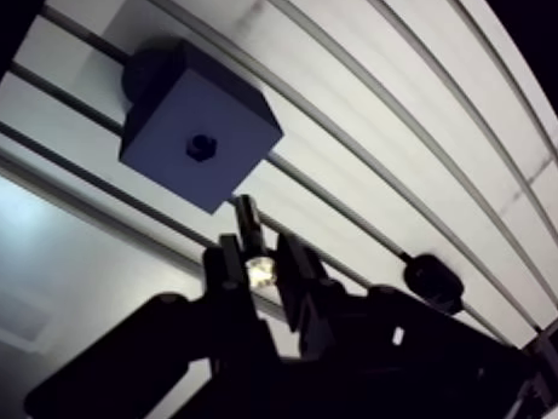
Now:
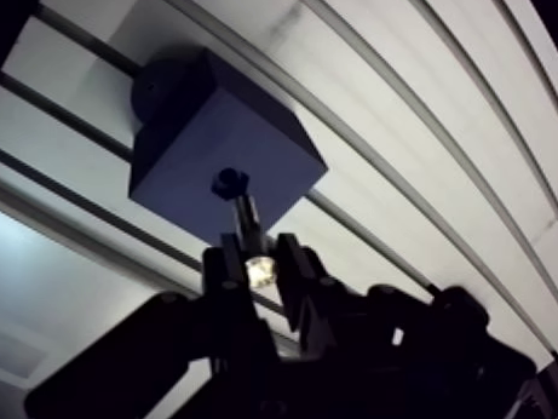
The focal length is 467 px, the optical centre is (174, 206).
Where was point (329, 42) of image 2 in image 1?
[290, 31]
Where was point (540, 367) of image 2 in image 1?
[523, 342]
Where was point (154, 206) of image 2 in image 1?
[140, 168]
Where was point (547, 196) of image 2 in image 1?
[511, 169]
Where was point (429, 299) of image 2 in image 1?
[402, 269]
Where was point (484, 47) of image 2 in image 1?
[434, 31]
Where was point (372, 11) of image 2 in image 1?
[326, 3]
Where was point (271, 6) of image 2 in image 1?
[238, 2]
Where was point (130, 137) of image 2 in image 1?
[122, 115]
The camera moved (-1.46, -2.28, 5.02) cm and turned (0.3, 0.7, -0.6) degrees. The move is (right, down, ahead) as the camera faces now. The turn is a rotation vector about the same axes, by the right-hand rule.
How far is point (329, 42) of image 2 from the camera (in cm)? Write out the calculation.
Same point in image 1: (290, 31)
Lens distortion: too large to triangulate
Depth: about 26.1 cm
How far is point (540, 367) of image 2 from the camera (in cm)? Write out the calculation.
Same point in image 1: (523, 342)
Lens distortion: too large to triangulate
Depth: about 51.5 cm
